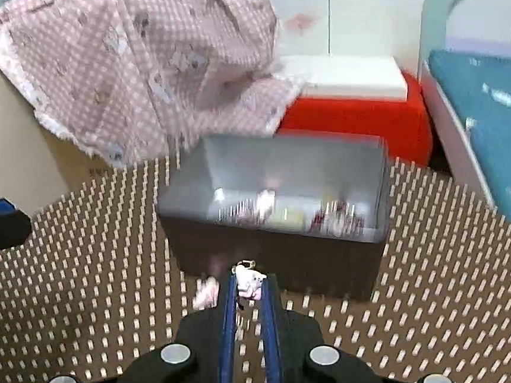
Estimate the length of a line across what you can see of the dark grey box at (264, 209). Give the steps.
Actual size ≈ 14.3 cm
Edges: (158, 199), (388, 221)
Size in pixels = √((388 − 158)² + (221 − 199)²) = 231 px
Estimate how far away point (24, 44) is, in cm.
78.6
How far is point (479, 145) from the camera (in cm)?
80.2
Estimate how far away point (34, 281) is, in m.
0.27
